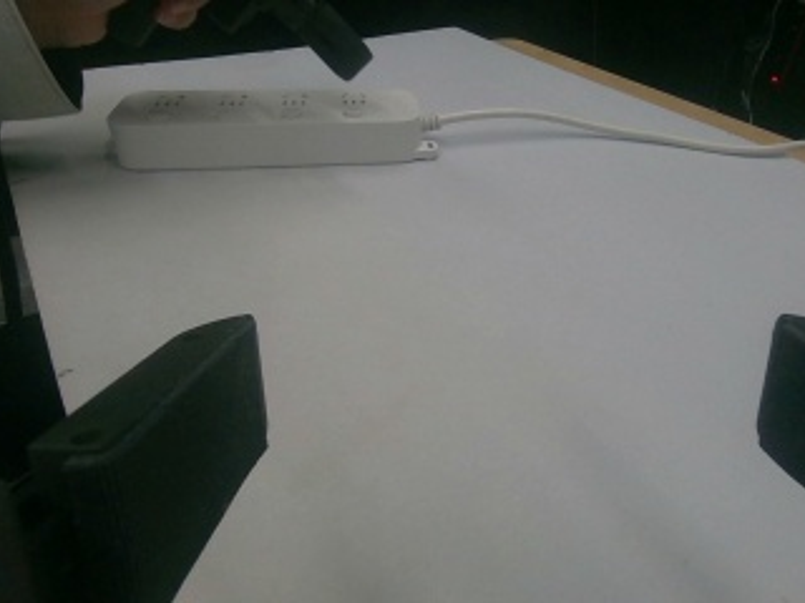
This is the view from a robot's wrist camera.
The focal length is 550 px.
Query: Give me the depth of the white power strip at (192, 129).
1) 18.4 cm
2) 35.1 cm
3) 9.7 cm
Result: 2)
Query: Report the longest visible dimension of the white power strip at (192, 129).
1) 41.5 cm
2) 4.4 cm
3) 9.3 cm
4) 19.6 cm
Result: 4)
